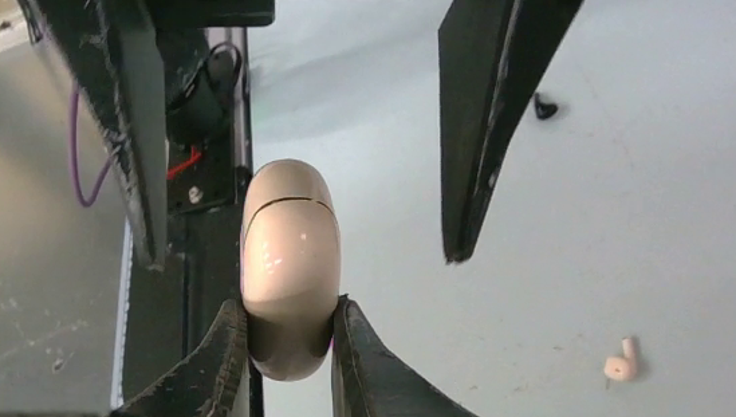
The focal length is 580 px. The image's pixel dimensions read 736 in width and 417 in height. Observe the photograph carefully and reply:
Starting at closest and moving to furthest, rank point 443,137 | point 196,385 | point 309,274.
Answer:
point 196,385
point 309,274
point 443,137

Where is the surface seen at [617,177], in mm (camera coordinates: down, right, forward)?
(-22, 187, 465)

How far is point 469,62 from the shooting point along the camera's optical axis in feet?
0.535

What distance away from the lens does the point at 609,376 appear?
0.394 metres

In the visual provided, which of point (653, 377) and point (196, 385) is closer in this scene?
point (196, 385)

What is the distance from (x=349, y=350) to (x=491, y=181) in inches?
2.94

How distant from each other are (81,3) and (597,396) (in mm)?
380

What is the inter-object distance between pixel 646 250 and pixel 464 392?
0.164 m

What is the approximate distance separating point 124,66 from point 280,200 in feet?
0.169

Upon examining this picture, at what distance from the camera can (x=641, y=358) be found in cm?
39.6

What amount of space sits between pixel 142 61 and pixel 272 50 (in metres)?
0.493

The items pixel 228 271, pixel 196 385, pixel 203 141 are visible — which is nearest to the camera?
pixel 196 385

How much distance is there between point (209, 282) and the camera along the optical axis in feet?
1.621

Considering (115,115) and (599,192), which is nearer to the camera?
(115,115)

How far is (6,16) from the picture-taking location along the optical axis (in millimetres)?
798

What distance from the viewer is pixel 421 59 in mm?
570

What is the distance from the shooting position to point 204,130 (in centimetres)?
55.5

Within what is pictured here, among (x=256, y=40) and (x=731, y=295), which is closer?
(x=731, y=295)

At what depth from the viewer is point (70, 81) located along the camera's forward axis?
27.01 inches

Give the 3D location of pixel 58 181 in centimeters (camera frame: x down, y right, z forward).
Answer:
(-3.1, -34.3, 60.4)

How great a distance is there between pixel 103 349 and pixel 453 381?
0.999ft

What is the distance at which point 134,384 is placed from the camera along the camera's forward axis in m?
0.458

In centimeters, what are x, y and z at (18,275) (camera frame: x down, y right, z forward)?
(6.8, -36.0, 55.0)
